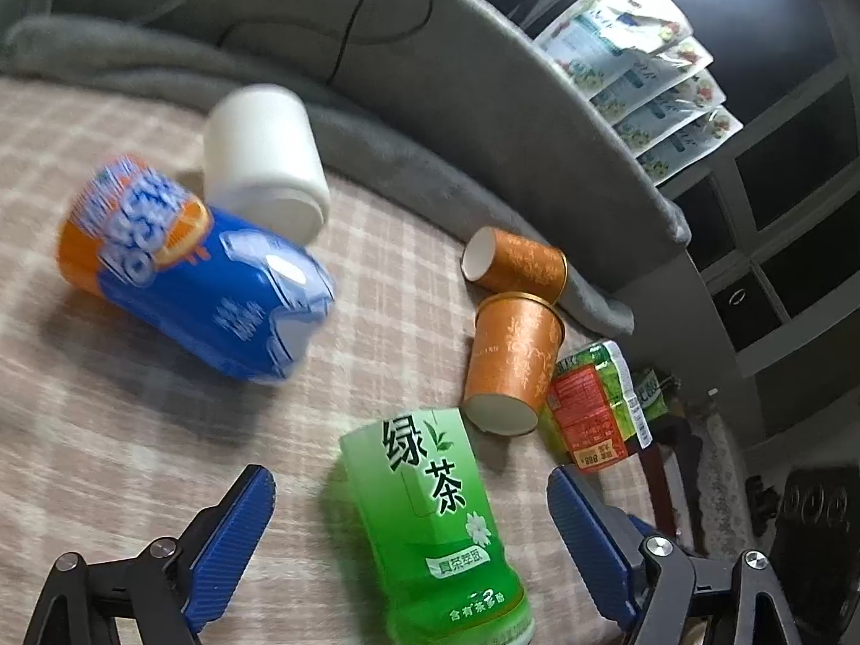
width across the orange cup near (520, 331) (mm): 57
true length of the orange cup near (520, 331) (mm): 103
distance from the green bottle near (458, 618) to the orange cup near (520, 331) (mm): 186
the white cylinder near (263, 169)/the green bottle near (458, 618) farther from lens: white cylinder
